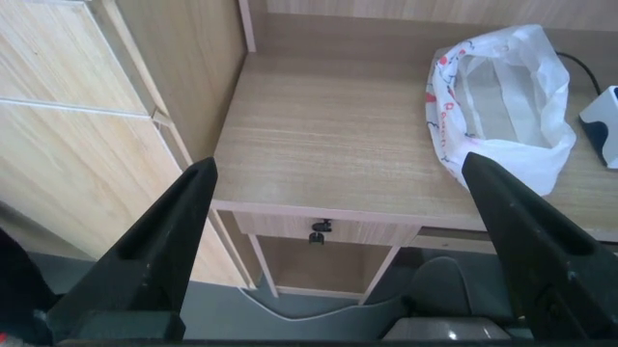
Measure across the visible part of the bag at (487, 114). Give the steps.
Actual span ≈ 22.9 cm
Edge pixels: (426, 121), (567, 107)
Span in pixels = √((567 − 426)² + (121 − 107)²) = 142 px
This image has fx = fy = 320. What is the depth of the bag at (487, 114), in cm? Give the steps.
Distance from the camera = focal length × actual span ÷ span in pixels = 320 × 22.9 ÷ 142 = 51.6 cm
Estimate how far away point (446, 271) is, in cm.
110.5
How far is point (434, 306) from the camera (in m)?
1.043
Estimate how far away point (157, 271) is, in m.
0.082
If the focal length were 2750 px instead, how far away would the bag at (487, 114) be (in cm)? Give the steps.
Distance from the camera = focal length × actual span ÷ span in pixels = 2750 × 22.9 ÷ 142 = 443.5 cm
